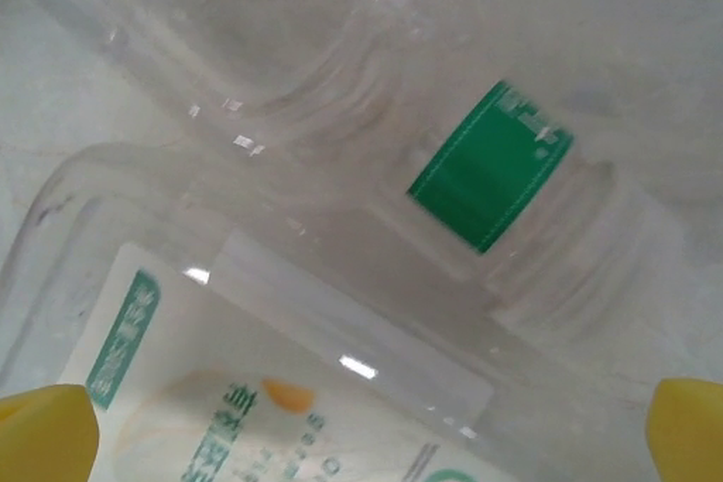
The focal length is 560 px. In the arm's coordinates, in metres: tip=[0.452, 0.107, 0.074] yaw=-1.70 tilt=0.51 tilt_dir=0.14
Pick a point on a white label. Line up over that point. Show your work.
White label: at (240, 437)
Spot straight below the gripper: (375, 399)
Offset right in the picture ≈ -0.027 m
Offset up in the picture ≈ -0.010 m
Picture right, in the arm's axes = (cos(yaw), sin(yaw)) = (cos(-1.70), sin(-1.70)) = (-0.129, -0.992)
Picture up, in the arm's axes = (-sin(yaw), cos(yaw)) = (0.992, -0.129)
Move = offset right × picture right + offset up × picture up = -0.027 × (-0.129, -0.992) + (-0.010) × (0.992, -0.129) = (-0.006, 0.028) m
Goal = tip + move = (0.452, 0.107) + (-0.006, 0.028) = (0.446, 0.135) m
Distance to move = √((-0.006)² + 0.028²) = 0.029 m
Already lined up (within 0.02 m)? 0.029 ≥ 0.02, so no
